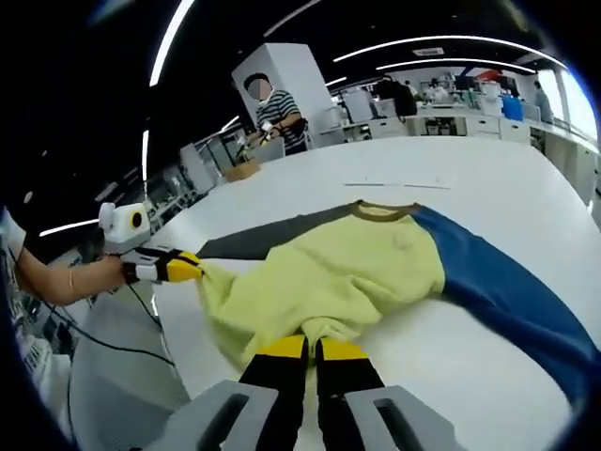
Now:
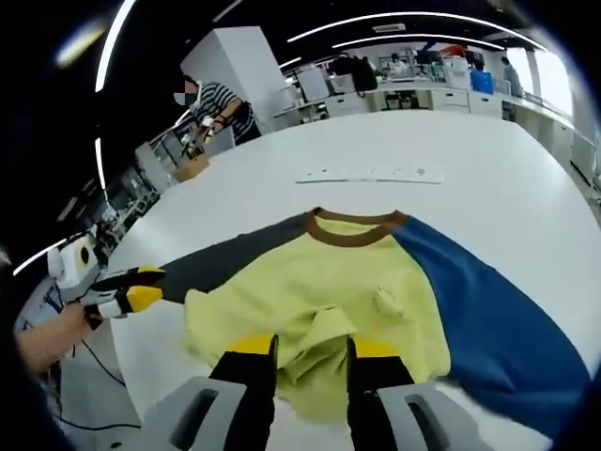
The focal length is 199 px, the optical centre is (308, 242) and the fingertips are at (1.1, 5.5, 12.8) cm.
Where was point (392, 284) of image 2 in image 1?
[407, 243]
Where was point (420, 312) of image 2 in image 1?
[425, 256]
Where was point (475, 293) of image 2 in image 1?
[468, 251]
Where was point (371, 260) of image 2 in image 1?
[394, 230]
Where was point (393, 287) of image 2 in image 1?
[408, 245]
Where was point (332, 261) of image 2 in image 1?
[368, 230]
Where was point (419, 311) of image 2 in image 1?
[425, 256]
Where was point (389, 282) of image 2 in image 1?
[405, 242]
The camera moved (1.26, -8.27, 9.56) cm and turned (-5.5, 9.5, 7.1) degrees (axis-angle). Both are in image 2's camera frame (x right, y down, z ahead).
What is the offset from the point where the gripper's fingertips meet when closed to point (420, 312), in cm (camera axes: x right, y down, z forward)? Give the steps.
Match in image 1: (425, 256)
Lens distortion: too large to triangulate
Depth by eye ≈ 14.5 cm
Right of the camera ≈ 9.6 cm
Down from the camera ≈ 6.1 cm
Offset = (right, down, depth) − fingertips = (9.6, 6.1, 14.5) − (1.1, 5.5, 12.8) = (8.5, 0.6, 1.7) cm
If I closed now, would that point be between the fingertips? no
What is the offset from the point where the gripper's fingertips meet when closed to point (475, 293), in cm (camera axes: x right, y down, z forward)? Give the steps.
Match in image 1: (468, 251)
Lens distortion: too large to triangulate
Depth by eye ≈ 13.4 cm
Right of the camera ≈ 15.8 cm
Down from the camera ≈ 4.9 cm
Offset = (right, down, depth) − fingertips = (15.8, 4.9, 13.4) − (1.1, 5.5, 12.8) = (14.7, -0.6, 0.6) cm
If I closed now, would that point be between the fingertips? no
